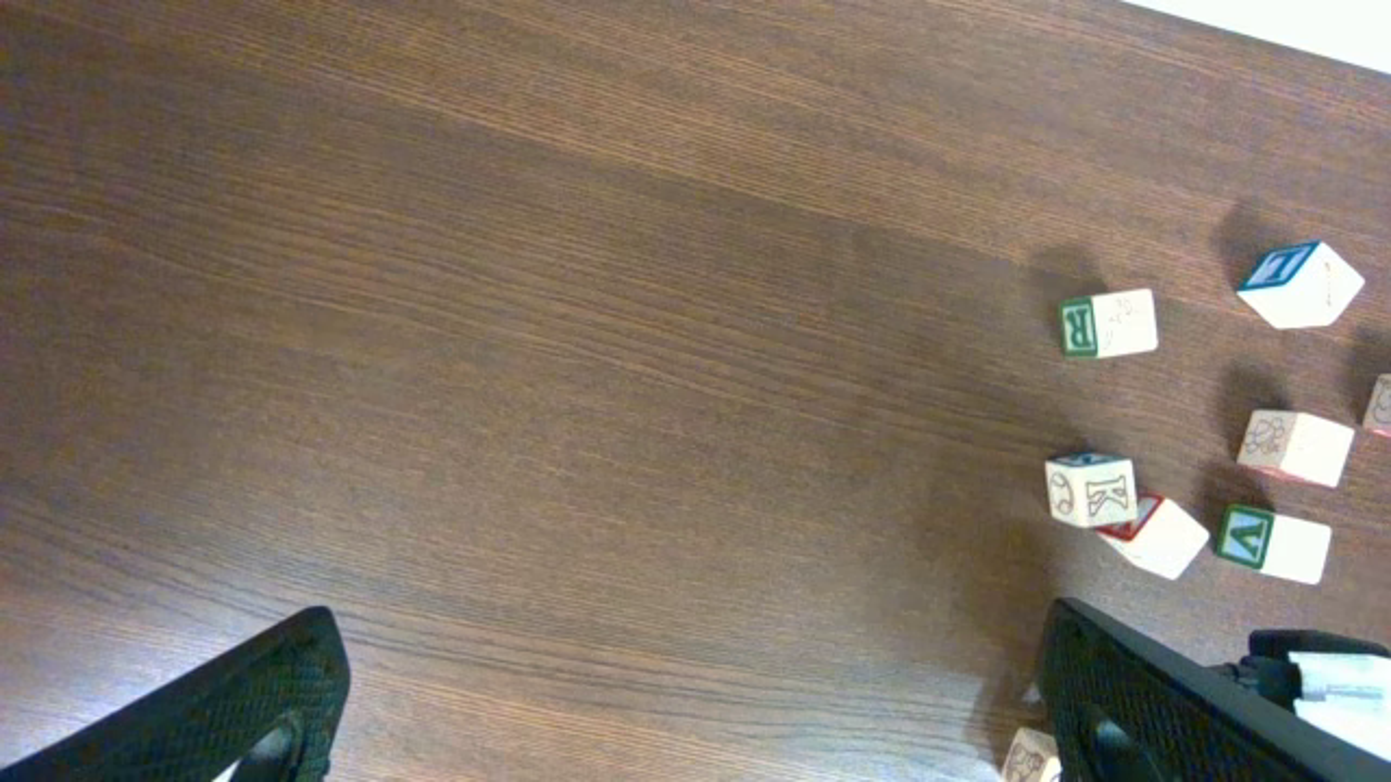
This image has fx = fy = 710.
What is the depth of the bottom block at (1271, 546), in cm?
34.9
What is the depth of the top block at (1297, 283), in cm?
34.0
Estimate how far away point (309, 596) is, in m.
0.352
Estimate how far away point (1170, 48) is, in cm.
37.4
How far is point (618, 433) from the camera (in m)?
0.360
